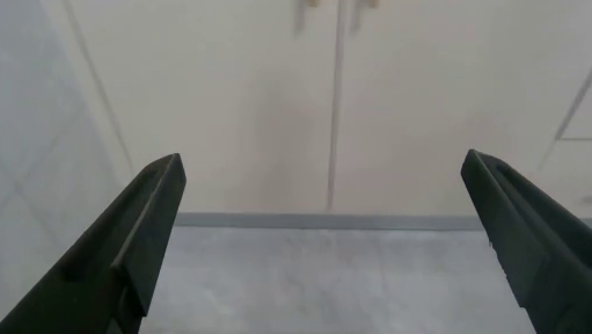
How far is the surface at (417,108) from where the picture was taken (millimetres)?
About 647 millimetres.
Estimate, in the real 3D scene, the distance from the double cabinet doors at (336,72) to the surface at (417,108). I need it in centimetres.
Just about 15.7 centimetres.
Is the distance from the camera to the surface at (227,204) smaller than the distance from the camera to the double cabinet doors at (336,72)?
no
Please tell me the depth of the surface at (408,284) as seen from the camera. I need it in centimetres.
That's 81.6 centimetres.
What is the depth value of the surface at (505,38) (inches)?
Around 22.2 inches.
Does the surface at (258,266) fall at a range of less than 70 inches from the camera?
yes
